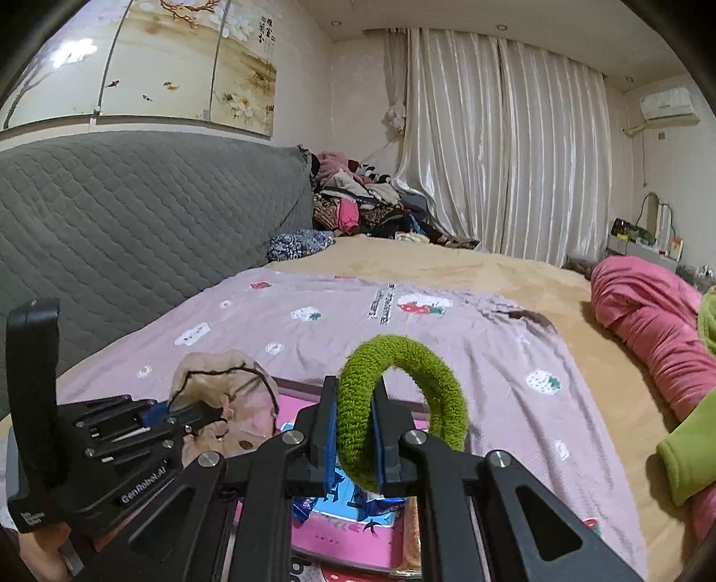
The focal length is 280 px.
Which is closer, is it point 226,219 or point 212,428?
point 212,428

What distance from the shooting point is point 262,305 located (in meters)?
0.667

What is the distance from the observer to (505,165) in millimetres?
1946

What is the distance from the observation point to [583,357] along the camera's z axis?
464 mm

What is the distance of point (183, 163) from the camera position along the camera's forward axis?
0.703m

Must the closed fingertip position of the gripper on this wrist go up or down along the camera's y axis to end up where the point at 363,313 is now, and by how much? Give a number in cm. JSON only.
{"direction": "up", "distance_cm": 3.7}

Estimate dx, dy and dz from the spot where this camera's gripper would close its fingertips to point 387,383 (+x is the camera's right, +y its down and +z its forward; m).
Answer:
(0.050, 0.073, 0.292)

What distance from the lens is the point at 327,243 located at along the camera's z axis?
137.4 cm

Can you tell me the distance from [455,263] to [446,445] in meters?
1.168

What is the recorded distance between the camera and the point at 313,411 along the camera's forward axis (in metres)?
0.098

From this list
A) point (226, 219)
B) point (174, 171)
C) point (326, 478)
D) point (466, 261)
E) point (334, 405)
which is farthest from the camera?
point (466, 261)

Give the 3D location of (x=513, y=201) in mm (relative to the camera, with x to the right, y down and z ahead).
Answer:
(1441, -1021, 2057)

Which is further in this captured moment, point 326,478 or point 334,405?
point 334,405

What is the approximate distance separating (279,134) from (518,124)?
6.822ft

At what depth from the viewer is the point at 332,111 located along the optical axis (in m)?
2.205

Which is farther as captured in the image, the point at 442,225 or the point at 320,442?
the point at 442,225

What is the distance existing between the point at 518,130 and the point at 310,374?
106.56 inches

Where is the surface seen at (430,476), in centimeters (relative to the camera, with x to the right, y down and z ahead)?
(2.0, 4.4, 6.2)

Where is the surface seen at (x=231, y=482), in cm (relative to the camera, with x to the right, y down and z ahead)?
(-3.6, 4.9, 6.2)

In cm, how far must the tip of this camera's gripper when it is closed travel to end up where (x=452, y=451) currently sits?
6.3

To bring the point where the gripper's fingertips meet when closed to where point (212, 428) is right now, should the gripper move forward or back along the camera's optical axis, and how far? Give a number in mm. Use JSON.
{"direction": "forward", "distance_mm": 32}

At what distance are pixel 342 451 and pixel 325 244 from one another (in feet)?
4.337

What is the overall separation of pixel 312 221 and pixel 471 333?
1362 mm

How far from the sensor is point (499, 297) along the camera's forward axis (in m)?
0.710

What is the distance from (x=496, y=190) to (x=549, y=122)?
0.982m

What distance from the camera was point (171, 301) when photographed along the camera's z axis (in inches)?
27.88

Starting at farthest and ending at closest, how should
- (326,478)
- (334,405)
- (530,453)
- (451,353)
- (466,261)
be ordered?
(466,261) → (451,353) → (530,453) → (334,405) → (326,478)
